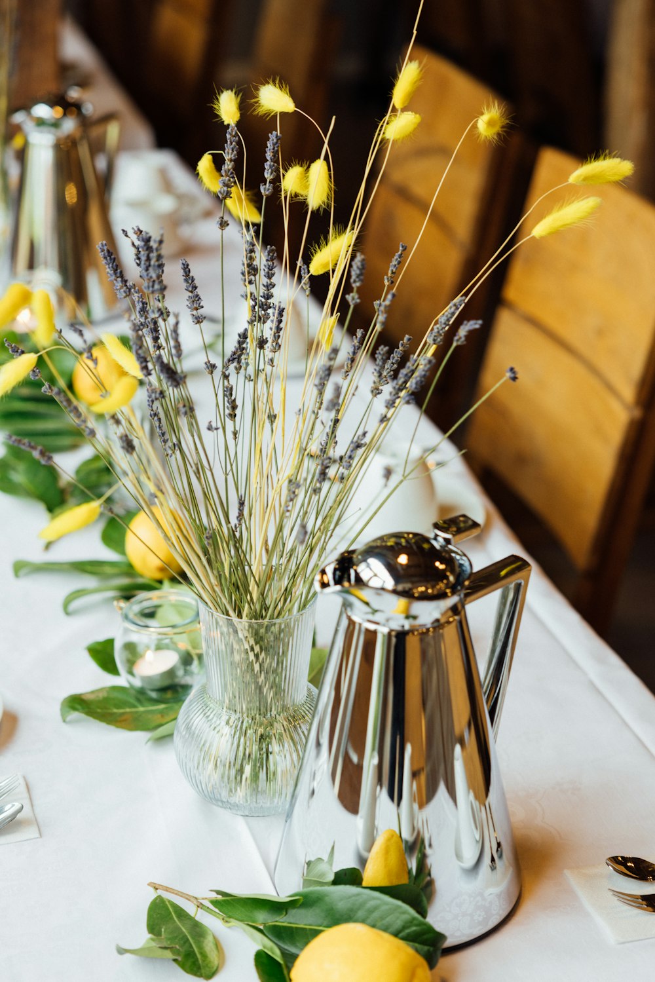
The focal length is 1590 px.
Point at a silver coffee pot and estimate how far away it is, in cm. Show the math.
Location: (413, 725)
Opposite edges: (413, 533), (449, 943)
Size in the image = sqrt((449 - 413)^2 + (943 - 533)^2) = 412 px
Actual size: about 22.9 cm
Distance from the camera = focal length * actual size / size in the image = 1590 * 22.9 / 412 = 88.4 cm
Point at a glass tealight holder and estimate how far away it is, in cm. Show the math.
Location: (160, 644)
Opposite edges: (156, 590), (165, 701)
Size in the image = sqrt((165 - 156)^2 + (701 - 590)^2) = 111 px
Actual size: about 7.7 cm
Distance from the camera = focal length * actual size / size in the image = 1590 * 7.7 / 111 = 110.3 cm
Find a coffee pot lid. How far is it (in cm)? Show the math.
Location: (405, 564)
Opposite edges: (316, 582), (477, 530)
Size in the image = sqrt((477 - 316)^2 + (582 - 530)^2) = 169 px
Actual size: about 9.1 cm
Distance from the camera = focal length * actual size / size in the image = 1590 * 9.1 / 169 = 85.6 cm
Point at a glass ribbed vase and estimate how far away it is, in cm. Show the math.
Location: (247, 712)
Opposite edges: (230, 810), (265, 622)
Size in the image = sqrt((265 - 230)^2 + (810 - 622)^2) = 191 px
Actual size: about 11.9 cm
Distance from the camera = focal length * actual size / size in the image = 1590 * 11.9 / 191 = 99.1 cm
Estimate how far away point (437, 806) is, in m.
0.888
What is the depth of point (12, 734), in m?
1.090
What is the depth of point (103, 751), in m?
1.073
